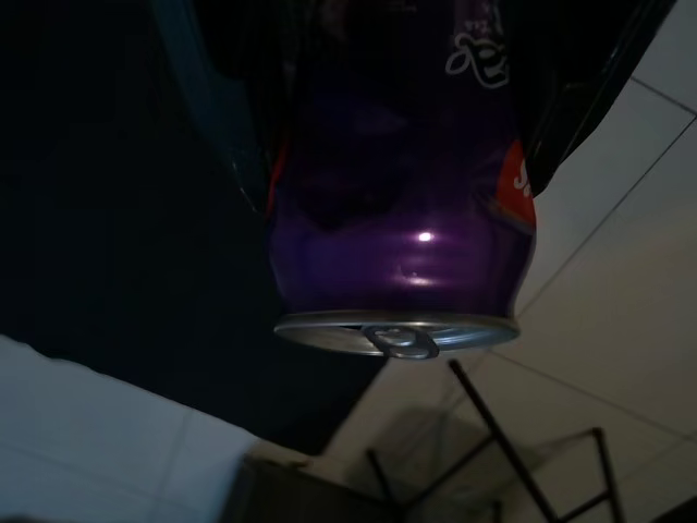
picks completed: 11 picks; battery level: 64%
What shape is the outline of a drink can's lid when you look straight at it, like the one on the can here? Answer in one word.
Round
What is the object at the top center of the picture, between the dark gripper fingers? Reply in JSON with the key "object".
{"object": "purple drink can"}
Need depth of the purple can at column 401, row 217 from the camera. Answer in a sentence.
The estimated depth of the purple can at column 401, row 217 from the camera is 67 millimetres.
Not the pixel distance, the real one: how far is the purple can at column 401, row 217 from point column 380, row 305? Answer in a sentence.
Measured in 3D, the distance from the purple can at column 401, row 217 to point column 380, row 305 is 14 millimetres.
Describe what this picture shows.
A gripper holds a dented purple drink can with its pull-tab end pointing down, in a dim room with a pale tiled floor and a thin dark metal frame below.
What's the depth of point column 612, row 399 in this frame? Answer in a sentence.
In camera coordinates, point column 612, row 399 has a depth of 891 millimetres.
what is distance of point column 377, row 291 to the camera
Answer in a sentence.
The photo places point column 377, row 291 at a depth of 68 millimetres.
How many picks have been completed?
11 picks have been completed.
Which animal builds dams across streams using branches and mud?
The beaver
